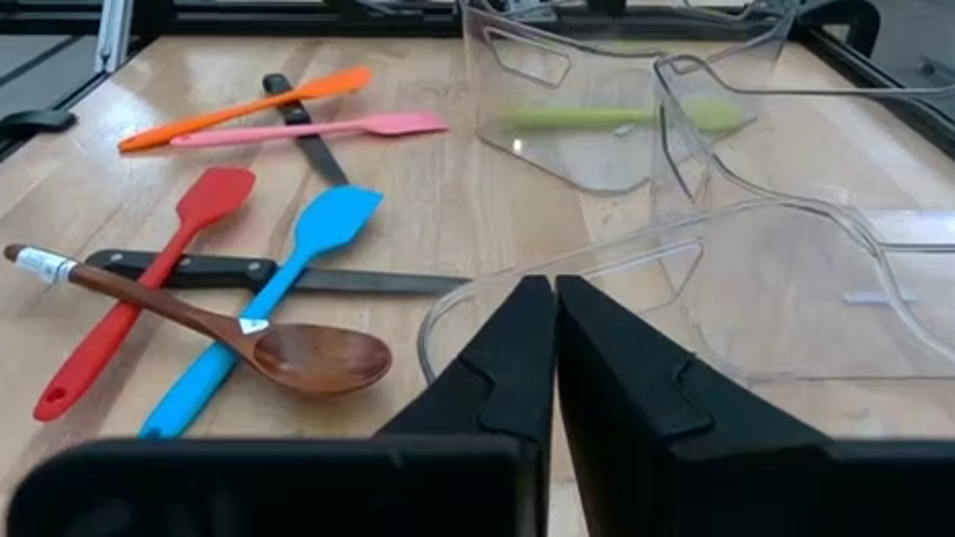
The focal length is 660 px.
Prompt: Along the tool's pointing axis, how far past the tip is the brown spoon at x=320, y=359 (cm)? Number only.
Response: 15.1

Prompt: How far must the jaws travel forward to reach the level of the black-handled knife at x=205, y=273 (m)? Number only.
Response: 0.224

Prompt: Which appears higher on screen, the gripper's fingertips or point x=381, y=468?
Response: The gripper's fingertips

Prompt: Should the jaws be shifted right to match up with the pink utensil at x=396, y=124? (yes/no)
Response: No

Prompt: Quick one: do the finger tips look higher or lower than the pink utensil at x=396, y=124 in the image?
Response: Lower

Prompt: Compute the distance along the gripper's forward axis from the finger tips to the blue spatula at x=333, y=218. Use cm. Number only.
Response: 27.2

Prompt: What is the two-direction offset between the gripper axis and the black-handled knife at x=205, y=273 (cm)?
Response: 16.3 left, 11.5 down

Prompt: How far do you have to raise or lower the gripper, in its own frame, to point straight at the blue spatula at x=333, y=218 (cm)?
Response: 10.2 down

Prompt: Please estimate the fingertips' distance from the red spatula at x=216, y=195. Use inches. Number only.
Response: 13.9

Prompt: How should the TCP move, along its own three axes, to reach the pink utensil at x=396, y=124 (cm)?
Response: 8.3 left, 8.5 down, 42.7 forward

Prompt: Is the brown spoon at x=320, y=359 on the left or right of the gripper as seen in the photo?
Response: left

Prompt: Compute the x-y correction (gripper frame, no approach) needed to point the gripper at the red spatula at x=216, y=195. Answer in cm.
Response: 18.0 left, 9.4 down

